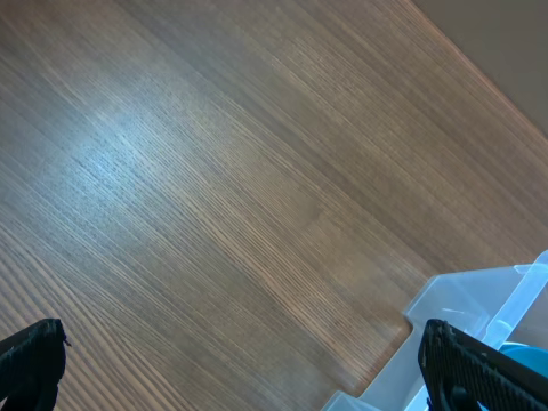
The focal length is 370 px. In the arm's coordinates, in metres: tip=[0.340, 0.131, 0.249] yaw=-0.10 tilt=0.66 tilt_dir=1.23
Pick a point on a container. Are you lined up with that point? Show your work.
Container: at (491, 306)
Going straight down, the gripper lands at: (192, 291)
Offset right in the image ≈ 0.220 m
Offset up in the image ≈ -0.006 m
Image right, in the arm's axes = (cos(yaw), sin(yaw)) = (cos(-0.10), sin(-0.10)) = (0.995, -0.100)
Image up, in the arm's axes = (-sin(yaw), cos(yaw)) = (0.100, 0.995)
Move = offset right × image right + offset up × image up = 0.220 × (0.995, -0.100) + (-0.006) × (0.100, 0.995) = (0.218, -0.028) m
New position = tip + move = (0.340, 0.131) + (0.218, -0.028) = (0.558, 0.103) m
Distance to move = √(0.218² + (-0.028)²) = 0.220 m
Lined up (within 0.02 m)? 0.220 ≥ 0.02, so no
